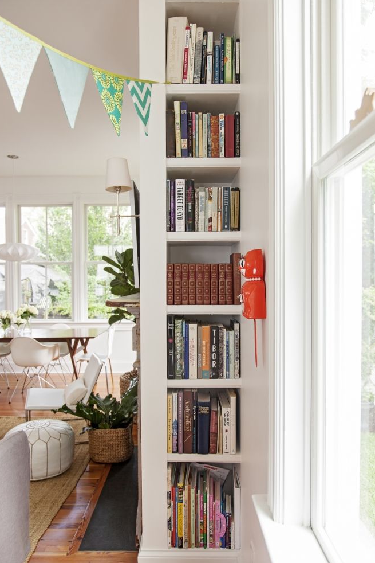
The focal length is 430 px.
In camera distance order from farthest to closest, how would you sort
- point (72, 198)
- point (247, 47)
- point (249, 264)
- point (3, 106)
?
point (72, 198)
point (3, 106)
point (247, 47)
point (249, 264)

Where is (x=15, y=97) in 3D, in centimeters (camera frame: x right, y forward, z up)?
(-47, 117, 50)

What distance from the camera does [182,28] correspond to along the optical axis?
187cm

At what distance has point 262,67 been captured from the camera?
4.39 feet

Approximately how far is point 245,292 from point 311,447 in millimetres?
450

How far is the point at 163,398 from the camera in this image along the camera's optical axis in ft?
6.15

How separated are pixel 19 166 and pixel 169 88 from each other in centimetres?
440

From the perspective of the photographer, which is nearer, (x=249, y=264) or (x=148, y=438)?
(x=249, y=264)

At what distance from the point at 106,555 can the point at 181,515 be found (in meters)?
0.51

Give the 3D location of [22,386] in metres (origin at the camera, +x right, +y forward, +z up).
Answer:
(-2.06, 5.36, -1.31)

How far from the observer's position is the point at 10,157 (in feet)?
17.2

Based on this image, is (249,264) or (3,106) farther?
(3,106)

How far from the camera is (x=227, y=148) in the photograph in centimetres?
192

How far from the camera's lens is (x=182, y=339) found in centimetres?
190

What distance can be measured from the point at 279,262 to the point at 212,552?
4.89 feet

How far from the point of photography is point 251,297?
4.11ft

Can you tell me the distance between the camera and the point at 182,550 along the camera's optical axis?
6.20 ft

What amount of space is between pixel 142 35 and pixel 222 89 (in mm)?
415

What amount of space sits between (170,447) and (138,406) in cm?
26

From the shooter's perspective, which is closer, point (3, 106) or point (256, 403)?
point (256, 403)

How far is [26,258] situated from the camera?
5.09 m

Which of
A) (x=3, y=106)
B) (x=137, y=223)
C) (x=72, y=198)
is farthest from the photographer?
(x=72, y=198)

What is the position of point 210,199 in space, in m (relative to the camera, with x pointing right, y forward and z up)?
(0.10, 1.93, 0.37)
